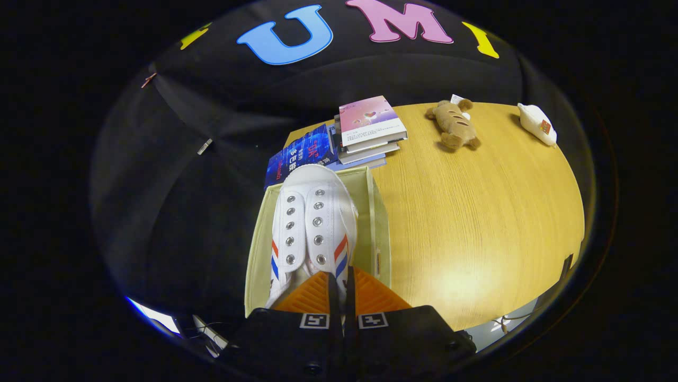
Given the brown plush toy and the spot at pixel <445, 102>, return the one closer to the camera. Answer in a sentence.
In this photo, of the brown plush toy and the spot at pixel <445, 102>, the one closer to the camera is the brown plush toy.
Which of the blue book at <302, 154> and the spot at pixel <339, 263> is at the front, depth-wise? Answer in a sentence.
Of the blue book at <302, 154> and the spot at pixel <339, 263>, the one in front from the camera's view is the spot at pixel <339, 263>.
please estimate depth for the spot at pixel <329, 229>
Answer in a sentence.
From the lens, the spot at pixel <329, 229> is about 14.3 cm away.
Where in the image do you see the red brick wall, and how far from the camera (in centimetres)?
This image doesn't seem to have a red brick wall in it.
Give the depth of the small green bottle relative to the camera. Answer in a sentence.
I don't see any small green bottle in this image.
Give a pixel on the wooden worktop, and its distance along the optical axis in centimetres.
<476, 212>, 29.9 cm
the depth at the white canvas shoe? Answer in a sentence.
The white canvas shoe sits 14.7 cm from the camera.
